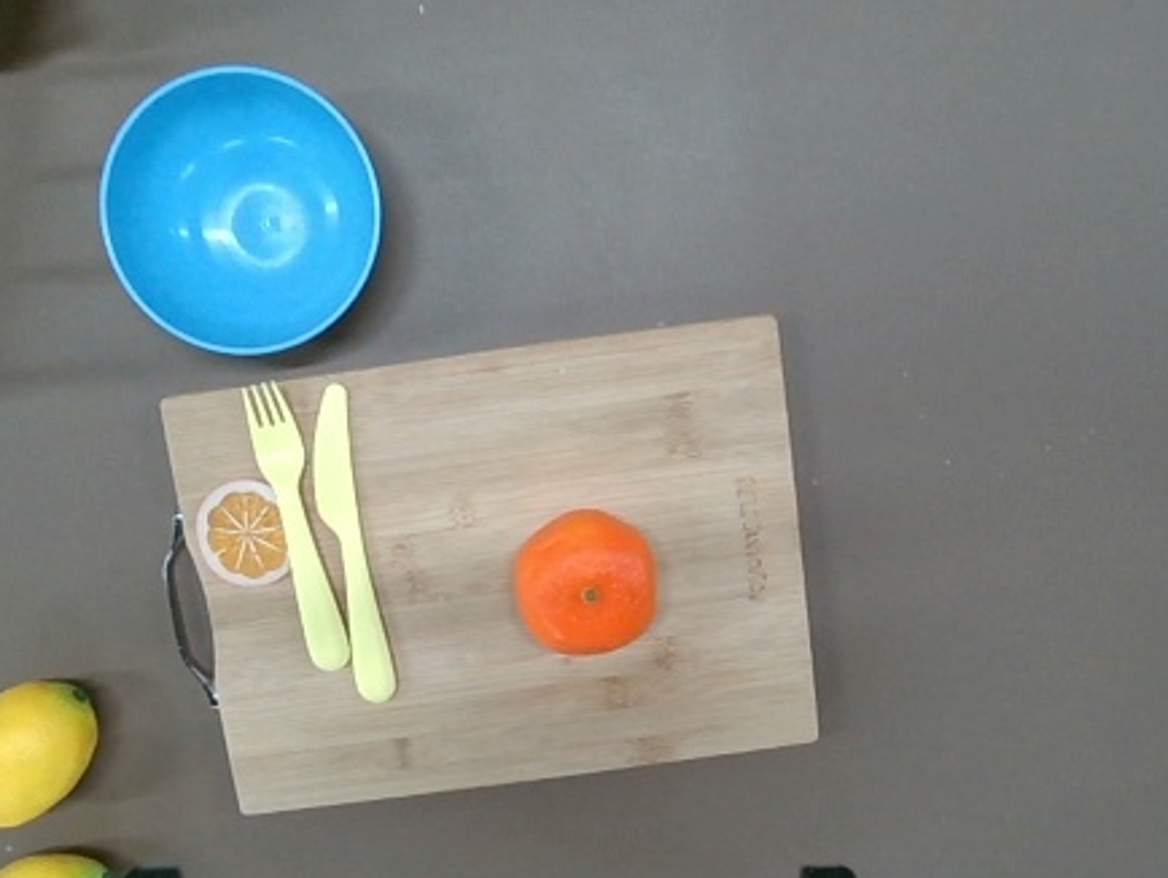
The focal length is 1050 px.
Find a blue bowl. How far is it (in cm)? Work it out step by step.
Location: (238, 200)
Endpoints: (240, 68), (240, 354)
Span in pixels = 354 − 68 = 286 px
Real span ≈ 13.5 cm
Distance from the camera = focal length × real span / span in pixels = 1050 × 13.5 / 286 = 49.6 cm
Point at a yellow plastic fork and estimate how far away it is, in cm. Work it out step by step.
Location: (278, 445)
Endpoints: (262, 383), (333, 668)
Span in pixels = √((333 − 262)² + (668 − 383)²) = 294 px
Real span ≈ 15.7 cm
Distance from the camera = focal length × real span / span in pixels = 1050 × 15.7 / 294 = 56.1 cm
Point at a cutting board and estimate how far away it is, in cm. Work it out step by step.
Location: (655, 429)
Endpoints: (208, 605), (798, 528)
Span in pixels = √((798 − 208)² + (605 − 528)²) = 595 px
Real span ≈ 32.1 cm
Distance from the camera = focal length × real span / span in pixels = 1050 × 32.1 / 595 = 56.6 cm
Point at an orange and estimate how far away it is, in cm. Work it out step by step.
Location: (585, 566)
Endpoints: (585, 510), (585, 653)
Span in pixels = 653 − 510 = 143 px
Real span ≈ 7.2 cm
Distance from the camera = focal length × real span / span in pixels = 1050 × 7.2 / 143 = 52.9 cm
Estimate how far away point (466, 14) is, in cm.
53.3
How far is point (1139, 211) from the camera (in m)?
0.550
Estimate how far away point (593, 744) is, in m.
0.578
